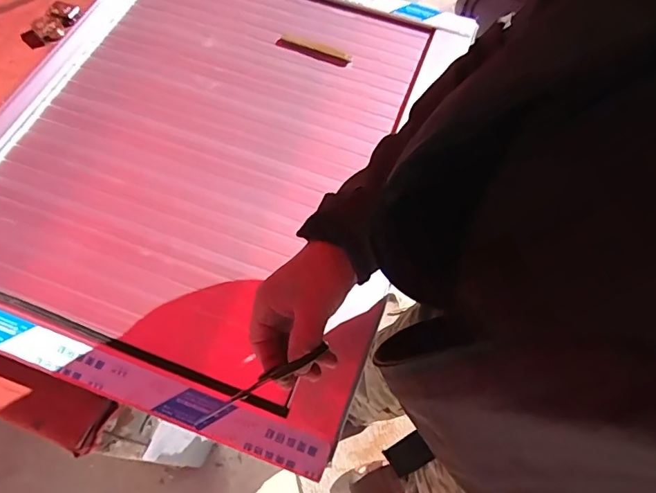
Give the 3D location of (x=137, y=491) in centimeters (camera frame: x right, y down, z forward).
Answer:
(-47.7, 61.3, 117.9)

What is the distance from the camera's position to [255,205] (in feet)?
2.234

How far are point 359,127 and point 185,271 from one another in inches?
13.79

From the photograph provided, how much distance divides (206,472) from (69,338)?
2.565 feet

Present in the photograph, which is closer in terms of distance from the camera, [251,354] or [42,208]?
[251,354]

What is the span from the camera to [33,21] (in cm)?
86.4

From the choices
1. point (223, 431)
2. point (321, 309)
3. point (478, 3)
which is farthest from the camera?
point (478, 3)

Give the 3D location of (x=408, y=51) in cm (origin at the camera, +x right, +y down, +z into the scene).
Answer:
(14.1, -33.8, 80.7)

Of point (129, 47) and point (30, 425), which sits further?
point (129, 47)

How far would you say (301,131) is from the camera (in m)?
0.748

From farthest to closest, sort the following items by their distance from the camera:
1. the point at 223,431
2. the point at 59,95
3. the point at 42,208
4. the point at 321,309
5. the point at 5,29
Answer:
the point at 5,29 > the point at 59,95 > the point at 42,208 > the point at 223,431 > the point at 321,309

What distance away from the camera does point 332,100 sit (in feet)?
2.550

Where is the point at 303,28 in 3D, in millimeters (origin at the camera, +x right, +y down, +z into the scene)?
(-43, -391, 837)

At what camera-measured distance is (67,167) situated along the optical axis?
2.318ft

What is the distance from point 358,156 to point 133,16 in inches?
20.35

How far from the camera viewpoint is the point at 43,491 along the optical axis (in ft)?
3.794

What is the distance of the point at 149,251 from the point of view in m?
0.651

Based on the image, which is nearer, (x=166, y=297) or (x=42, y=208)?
(x=166, y=297)

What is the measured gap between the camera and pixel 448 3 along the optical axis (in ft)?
6.374

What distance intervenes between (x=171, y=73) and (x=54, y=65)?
0.190m

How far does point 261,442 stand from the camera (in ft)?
1.741

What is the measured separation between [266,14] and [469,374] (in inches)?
33.73

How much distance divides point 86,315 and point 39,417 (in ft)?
0.414
